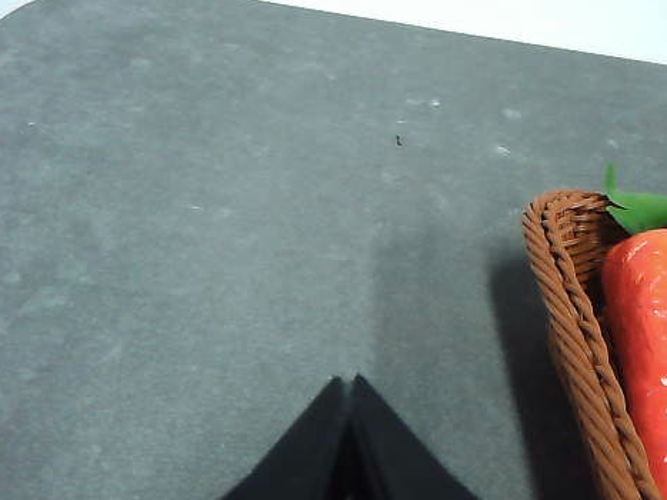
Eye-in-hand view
**Question:** Which is at a greater distance from the camera, point <240, 317> or point <232, 463>?
**Answer:** Between point <240, 317> and point <232, 463>, the object deeper in the scene is point <240, 317>.

**Question:** For this image, determine the depth of point <264, 319>.
**Answer:** In camera coordinates, point <264, 319> has a depth of 31.1 cm.

**Question:** Need the closer of point <80, 302> and point <569, 322> to the camera.
**Answer:** Between point <80, 302> and point <569, 322>, the one closer to the camera is point <569, 322>.

**Question:** Which is further into the scene, point <273, 90> or point <460, 315>?
**Answer:** Of point <273, 90> and point <460, 315>, the camera is farther from point <273, 90>.

